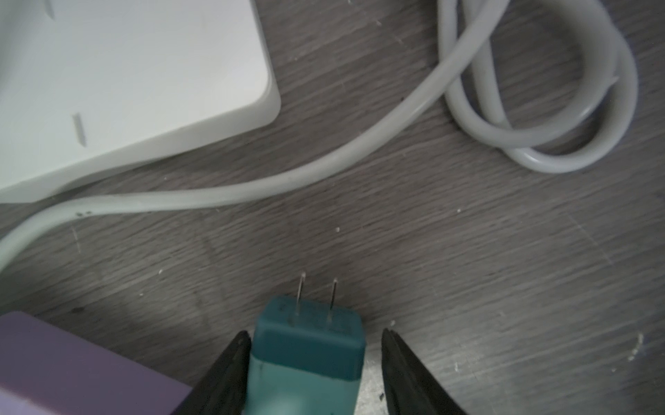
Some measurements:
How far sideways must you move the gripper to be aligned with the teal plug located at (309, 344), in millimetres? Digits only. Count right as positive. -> -4
